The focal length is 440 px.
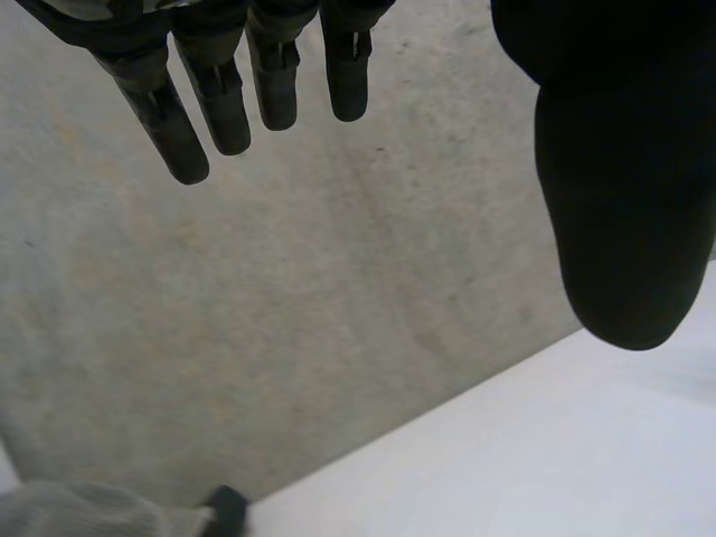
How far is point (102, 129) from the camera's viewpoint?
615 mm

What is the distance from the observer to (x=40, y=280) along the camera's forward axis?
593mm

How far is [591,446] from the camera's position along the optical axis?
0.46m

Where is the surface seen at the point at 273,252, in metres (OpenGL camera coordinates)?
(-0.130, 0.030, -0.668)

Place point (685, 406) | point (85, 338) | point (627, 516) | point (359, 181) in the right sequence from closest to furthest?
1. point (627, 516)
2. point (685, 406)
3. point (85, 338)
4. point (359, 181)

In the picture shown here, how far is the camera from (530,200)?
77.9 cm

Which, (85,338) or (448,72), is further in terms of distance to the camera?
(448,72)

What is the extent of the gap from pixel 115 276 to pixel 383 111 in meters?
0.48

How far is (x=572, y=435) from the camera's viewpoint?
49.2 centimetres

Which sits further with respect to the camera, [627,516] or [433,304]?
[433,304]

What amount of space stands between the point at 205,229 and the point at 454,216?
0.40m

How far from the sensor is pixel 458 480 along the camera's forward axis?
19.63 inches

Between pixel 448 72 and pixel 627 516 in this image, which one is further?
pixel 448 72

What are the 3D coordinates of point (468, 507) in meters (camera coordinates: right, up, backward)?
(0.112, -0.241, -0.447)

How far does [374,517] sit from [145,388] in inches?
14.24

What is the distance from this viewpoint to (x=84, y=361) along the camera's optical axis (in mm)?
603

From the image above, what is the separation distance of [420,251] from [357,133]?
215 mm

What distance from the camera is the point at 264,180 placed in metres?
0.67

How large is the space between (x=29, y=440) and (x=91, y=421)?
3.00 inches

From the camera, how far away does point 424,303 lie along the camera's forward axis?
0.72 metres

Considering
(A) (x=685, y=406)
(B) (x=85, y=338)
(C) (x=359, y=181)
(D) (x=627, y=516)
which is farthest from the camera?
(C) (x=359, y=181)

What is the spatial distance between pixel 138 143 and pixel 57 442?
428 millimetres

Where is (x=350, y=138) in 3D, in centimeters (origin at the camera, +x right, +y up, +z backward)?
(-1.3, 21.5, -70.2)
